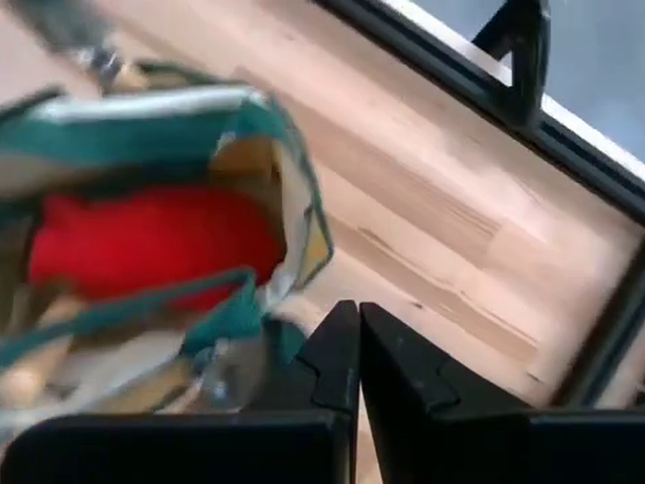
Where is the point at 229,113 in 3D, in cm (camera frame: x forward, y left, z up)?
(18.9, 4.1, 5.6)

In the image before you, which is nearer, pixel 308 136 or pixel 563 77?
pixel 308 136

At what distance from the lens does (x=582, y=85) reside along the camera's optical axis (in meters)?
1.229

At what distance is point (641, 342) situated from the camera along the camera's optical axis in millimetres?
311

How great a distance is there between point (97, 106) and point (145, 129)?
0.021 meters

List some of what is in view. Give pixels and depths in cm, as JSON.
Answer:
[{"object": "wooden handle", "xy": [26, 370], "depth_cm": 16.1}]

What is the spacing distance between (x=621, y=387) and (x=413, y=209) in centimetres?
19.8

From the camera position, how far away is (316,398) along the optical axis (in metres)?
0.060

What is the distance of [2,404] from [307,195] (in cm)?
13.6

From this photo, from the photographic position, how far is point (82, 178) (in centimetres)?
20.1

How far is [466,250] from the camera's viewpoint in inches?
12.53

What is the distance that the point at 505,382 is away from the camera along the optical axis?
1.040 feet

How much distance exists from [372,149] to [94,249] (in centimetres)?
19.7

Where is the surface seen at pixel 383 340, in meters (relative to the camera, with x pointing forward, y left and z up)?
(0.081, -0.011, -0.018)

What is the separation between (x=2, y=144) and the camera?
0.171m

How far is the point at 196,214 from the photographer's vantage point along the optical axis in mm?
215

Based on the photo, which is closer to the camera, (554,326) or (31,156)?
(31,156)

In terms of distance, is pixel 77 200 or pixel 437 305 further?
pixel 437 305
